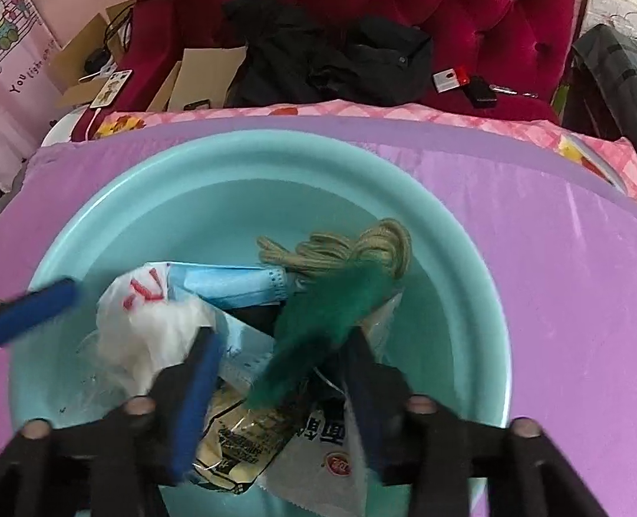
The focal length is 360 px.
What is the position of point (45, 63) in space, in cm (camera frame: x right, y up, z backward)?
(-105.0, 76.4, -96.1)

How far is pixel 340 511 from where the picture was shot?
0.154 m

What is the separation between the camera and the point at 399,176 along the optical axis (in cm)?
18.3

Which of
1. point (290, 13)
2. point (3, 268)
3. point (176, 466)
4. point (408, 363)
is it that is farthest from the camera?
point (290, 13)

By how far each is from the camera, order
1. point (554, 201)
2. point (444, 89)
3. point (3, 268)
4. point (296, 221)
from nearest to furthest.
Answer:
point (296, 221), point (554, 201), point (3, 268), point (444, 89)

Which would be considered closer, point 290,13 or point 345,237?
point 345,237

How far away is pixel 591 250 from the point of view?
0.781 feet

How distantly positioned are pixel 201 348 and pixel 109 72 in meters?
1.077

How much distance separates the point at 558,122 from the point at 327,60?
0.652 metres

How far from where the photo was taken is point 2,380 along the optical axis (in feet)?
0.783

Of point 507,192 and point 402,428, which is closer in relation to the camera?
point 402,428

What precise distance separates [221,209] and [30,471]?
0.202 m

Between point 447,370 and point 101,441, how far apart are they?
152 mm

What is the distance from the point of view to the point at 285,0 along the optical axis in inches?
29.35

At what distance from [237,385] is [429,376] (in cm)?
10.1

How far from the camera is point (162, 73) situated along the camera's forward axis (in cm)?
81.2

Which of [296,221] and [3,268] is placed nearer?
[296,221]

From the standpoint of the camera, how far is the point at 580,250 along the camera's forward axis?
0.240m

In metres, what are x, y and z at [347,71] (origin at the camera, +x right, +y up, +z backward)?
(0.068, 0.392, -0.691)

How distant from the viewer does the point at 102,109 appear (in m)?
0.693

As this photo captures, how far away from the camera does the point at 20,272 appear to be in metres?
0.287

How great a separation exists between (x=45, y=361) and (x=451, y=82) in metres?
0.981

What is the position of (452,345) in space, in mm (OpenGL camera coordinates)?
(66, -42, -164)
